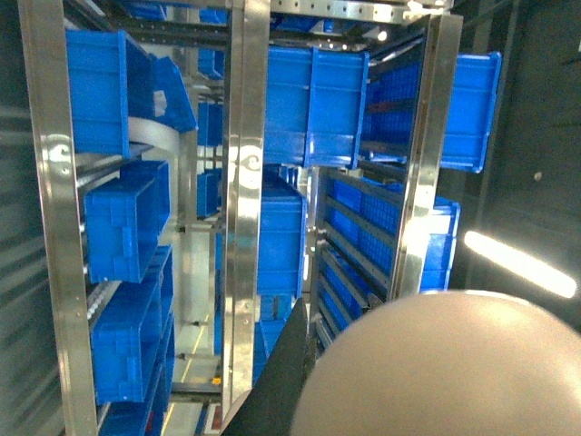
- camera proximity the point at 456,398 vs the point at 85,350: the point at 456,398
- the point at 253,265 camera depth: 117.5 cm
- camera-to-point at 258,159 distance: 107.9 cm
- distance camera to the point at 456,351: 6.7 cm
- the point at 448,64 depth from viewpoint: 107.2 cm
